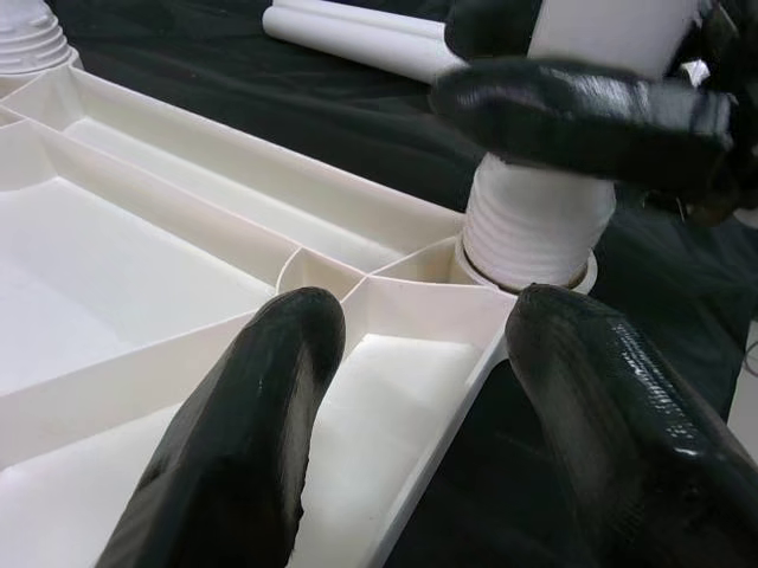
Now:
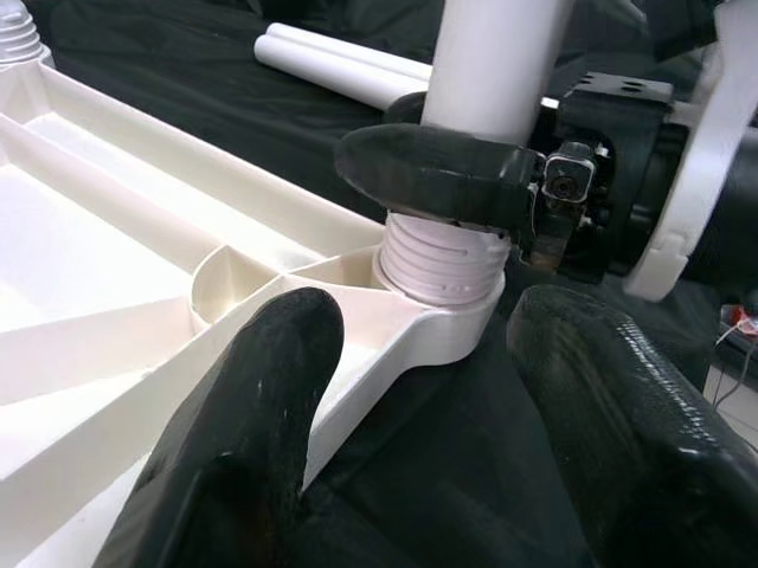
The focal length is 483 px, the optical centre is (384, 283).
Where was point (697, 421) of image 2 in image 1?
on the gripper
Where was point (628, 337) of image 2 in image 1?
on the gripper
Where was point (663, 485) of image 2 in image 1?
on the gripper
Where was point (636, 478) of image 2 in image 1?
on the gripper
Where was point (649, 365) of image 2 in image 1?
on the gripper
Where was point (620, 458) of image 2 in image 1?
on the gripper
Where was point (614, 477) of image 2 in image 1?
on the gripper
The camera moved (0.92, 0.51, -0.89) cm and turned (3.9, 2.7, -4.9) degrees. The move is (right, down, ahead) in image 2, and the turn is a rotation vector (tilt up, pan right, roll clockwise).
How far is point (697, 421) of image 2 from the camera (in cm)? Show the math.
Match in image 1: it moves with the camera, so can't triangulate
Estimated depth ≈ 5.8 cm
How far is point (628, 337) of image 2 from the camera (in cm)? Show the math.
Match in image 1: it moves with the camera, so can't triangulate
Estimated depth ≈ 7.2 cm
